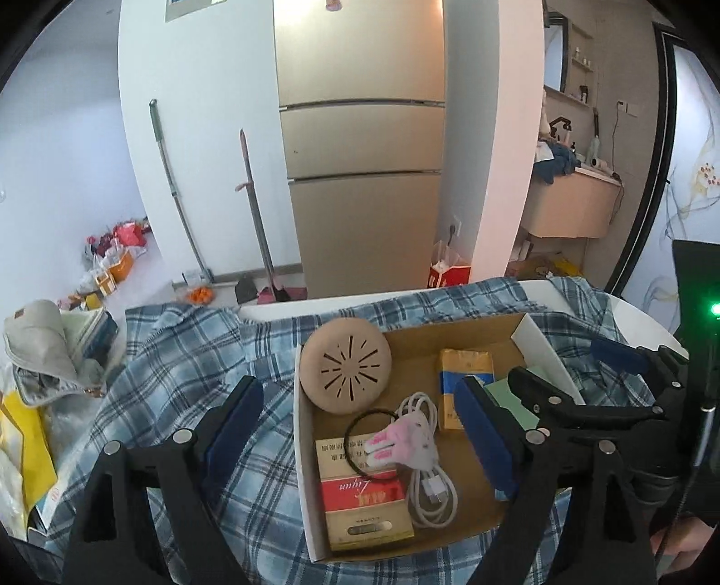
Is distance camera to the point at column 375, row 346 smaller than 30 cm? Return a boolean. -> True
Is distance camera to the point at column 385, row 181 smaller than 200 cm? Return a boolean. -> True
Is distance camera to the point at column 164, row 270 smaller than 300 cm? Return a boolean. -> True
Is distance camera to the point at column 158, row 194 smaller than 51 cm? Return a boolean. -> False
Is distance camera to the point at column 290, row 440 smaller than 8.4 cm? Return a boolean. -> False
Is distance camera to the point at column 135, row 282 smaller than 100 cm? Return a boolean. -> False
